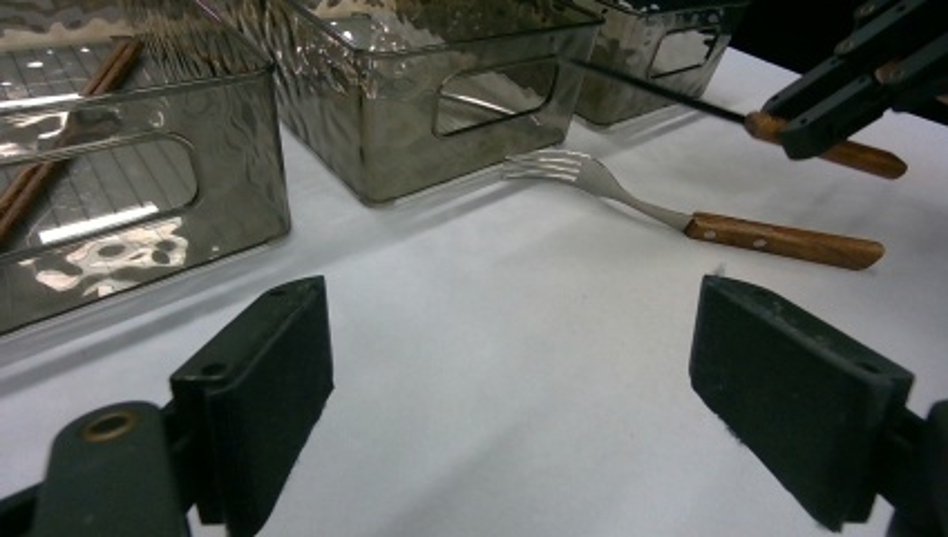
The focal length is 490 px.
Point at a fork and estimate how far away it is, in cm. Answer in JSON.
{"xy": [555, 164], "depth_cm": 29.7}
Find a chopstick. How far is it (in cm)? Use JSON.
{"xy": [34, 177], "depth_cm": 21.4}
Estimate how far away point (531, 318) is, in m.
0.205
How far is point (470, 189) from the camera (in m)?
0.267
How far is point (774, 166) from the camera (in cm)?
34.0
